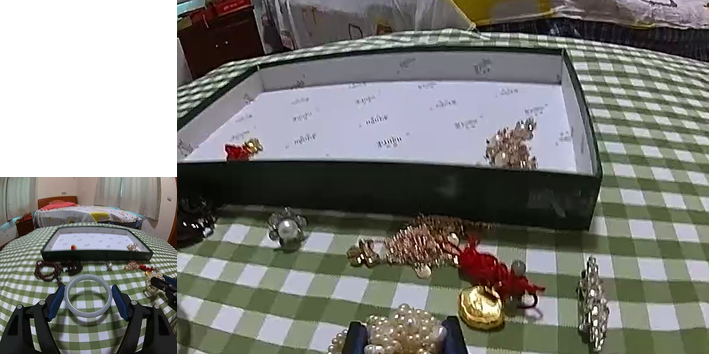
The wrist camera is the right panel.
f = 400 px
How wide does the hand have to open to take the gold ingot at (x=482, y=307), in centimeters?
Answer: 1.9
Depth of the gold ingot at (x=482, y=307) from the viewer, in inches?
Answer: 6.1
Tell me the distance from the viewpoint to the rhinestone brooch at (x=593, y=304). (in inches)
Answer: 5.8
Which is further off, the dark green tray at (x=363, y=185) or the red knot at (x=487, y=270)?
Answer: dark green tray
